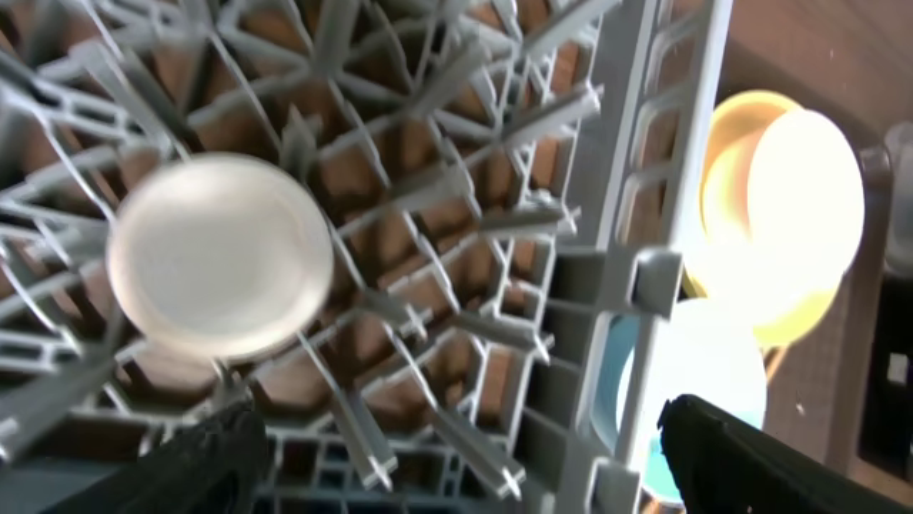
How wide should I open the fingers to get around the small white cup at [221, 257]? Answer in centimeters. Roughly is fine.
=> 6 cm
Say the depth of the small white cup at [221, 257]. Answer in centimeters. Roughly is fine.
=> 13 cm
